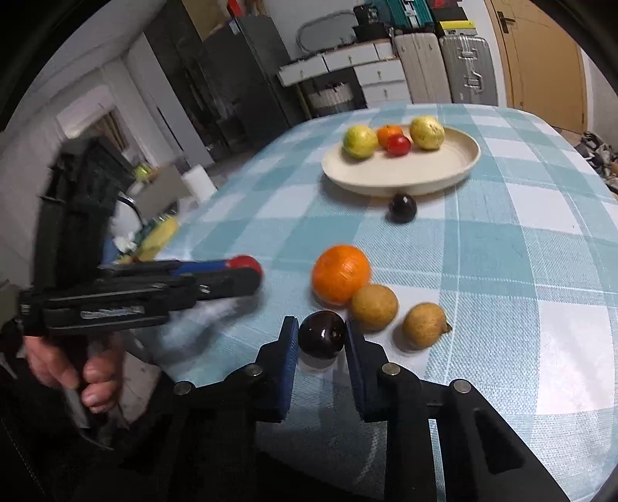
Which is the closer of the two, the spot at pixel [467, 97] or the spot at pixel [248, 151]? The spot at pixel [467, 97]
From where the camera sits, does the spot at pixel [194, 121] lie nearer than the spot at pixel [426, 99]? No
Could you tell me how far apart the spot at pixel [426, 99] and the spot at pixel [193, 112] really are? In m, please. 2.45 m
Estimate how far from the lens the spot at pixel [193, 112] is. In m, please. 2.03 m
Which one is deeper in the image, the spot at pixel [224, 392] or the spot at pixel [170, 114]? The spot at pixel [170, 114]
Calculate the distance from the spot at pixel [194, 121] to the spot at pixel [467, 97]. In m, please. 2.79 m
